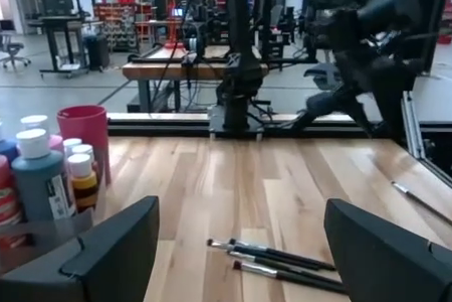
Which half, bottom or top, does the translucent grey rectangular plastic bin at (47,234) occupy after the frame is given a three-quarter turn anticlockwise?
top
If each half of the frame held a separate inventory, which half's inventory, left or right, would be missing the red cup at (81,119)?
right
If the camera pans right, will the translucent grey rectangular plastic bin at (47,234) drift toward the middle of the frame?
no
